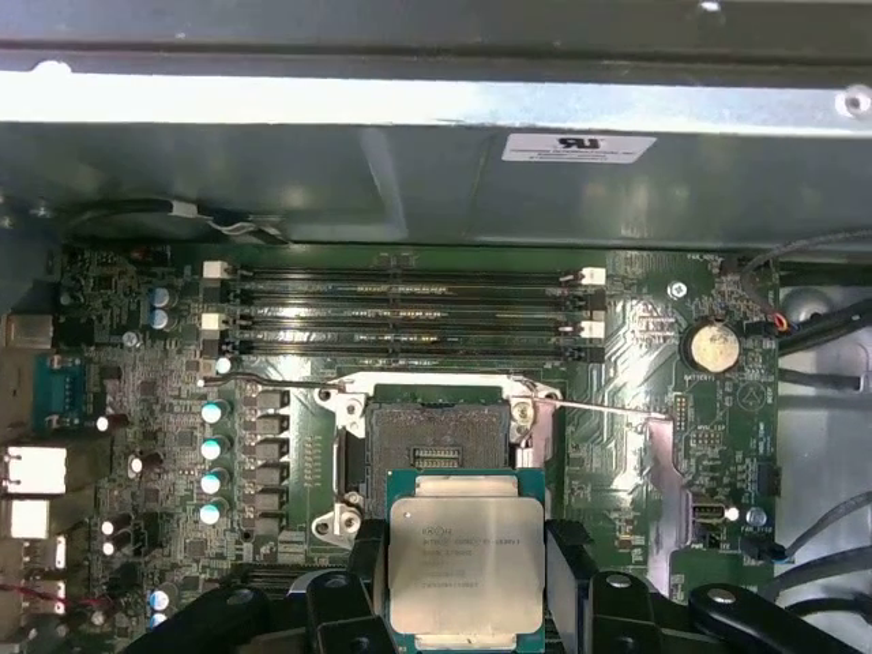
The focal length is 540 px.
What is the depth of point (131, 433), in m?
0.228
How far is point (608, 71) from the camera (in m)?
0.078
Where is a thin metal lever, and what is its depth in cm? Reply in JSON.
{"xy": [613, 405], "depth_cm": 22.7}
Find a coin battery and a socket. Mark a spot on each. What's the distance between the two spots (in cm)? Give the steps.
Coin battery: pixel (713, 345), depth: about 22.1 cm
Socket: pixel (436, 439), depth: about 22.4 cm
Offset in the image plane: about 12.0 cm
Depth offset = 22.4 - 22.1 = 0.3 cm
Total distance = sqrt(offset in the image plane^2 + depth offset^2) = sqrt(12.0^2 + 0.3^2) = 12.0 cm
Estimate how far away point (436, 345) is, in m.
0.226
